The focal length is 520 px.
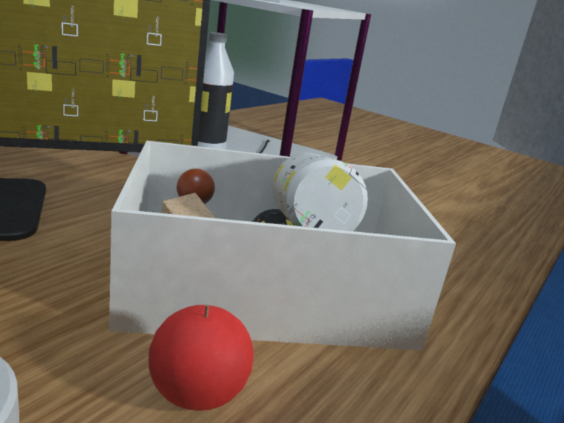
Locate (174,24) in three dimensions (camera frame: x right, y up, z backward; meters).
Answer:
(-0.127, 0.222, -0.618)

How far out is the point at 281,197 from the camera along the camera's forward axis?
52.3 cm

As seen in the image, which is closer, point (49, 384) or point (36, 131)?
point (49, 384)

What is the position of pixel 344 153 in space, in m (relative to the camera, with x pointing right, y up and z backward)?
(0.134, 0.123, -1.112)

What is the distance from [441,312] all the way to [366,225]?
0.484 feet

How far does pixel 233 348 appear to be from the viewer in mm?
379

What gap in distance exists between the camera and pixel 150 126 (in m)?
0.660

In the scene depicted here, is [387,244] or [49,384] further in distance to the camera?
[387,244]

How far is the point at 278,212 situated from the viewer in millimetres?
609

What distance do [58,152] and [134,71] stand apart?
314 mm

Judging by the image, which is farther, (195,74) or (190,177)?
(195,74)

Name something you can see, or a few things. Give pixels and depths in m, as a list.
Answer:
- ball (196, 184): 0.567 m
- jar (319, 192): 0.489 m
- bottle (215, 94): 0.915 m

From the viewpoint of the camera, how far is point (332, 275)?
470mm

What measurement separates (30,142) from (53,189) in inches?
4.70

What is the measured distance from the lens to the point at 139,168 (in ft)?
1.751

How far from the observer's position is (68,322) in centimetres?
47.6

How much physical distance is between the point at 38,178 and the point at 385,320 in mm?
542

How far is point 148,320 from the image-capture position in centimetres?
47.2
